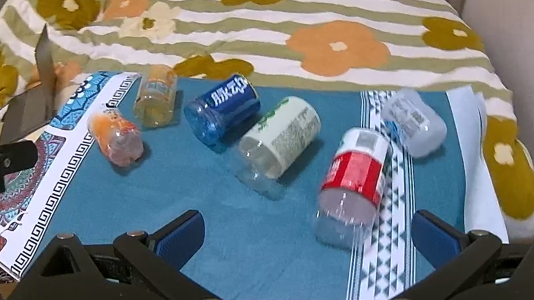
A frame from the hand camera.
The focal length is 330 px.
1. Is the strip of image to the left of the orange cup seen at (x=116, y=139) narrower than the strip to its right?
Yes.
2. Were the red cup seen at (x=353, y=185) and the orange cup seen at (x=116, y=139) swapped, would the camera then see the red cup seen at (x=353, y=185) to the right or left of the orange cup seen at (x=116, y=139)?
Left.
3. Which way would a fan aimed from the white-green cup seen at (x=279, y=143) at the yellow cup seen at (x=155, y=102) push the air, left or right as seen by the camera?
Left.
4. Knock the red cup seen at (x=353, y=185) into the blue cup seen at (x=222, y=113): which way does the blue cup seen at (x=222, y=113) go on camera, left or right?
Left.
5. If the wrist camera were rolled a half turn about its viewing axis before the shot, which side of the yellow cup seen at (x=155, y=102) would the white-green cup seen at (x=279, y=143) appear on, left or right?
Left.
